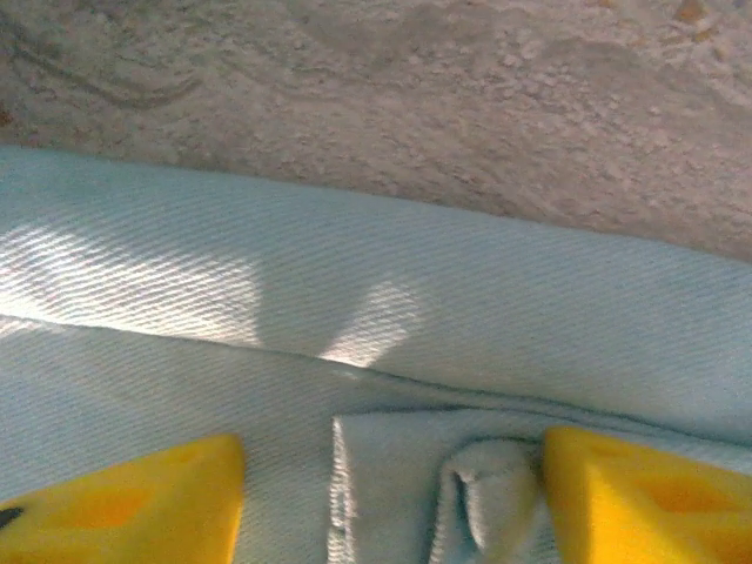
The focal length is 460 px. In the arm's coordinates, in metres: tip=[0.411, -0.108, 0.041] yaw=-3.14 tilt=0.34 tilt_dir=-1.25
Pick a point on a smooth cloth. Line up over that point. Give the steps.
Smooth cloth: at (181, 304)
Spot straight below the gripper: (388, 456)
Offset right in the picture ≈ -0.037 m
Offset up in the picture ≈ 0.032 m
Picture right, in the arm's axes = (cos(yaw), sin(yaw)) = (cos(-3.14), sin(-3.14)) = (-1.000, -0.002)
Picture up, in the arm's axes = (-sin(yaw), cos(yaw)) = (0.002, -1.000)
Move = offset right * picture right + offset up * picture up = -0.037 * (-1.000, -0.002) + 0.032 * (0.002, -1.000) = (0.037, -0.032) m
Target = tip + move = (0.411, -0.108) + (0.037, -0.032) = (0.448, -0.140) m
Distance to move = sqrt(0.037^2 + (-0.032)^2) = 0.049 m
Lined up before the move (within 0.02 m)? 0.049 >= 0.02, so no
